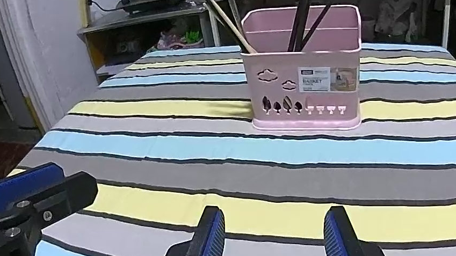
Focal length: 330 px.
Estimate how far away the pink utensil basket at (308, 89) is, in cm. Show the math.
Real size ≈ 13.8 cm
Edges: (245, 68), (359, 66)
Size in the image = √((359 - 245)² + (68 - 66)²) = 114 px
Depth = focal length × real size / size in the image = 330 × 13.8 / 114 = 39.9 cm
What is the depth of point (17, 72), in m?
1.267
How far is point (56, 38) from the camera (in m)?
1.308
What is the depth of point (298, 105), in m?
0.426
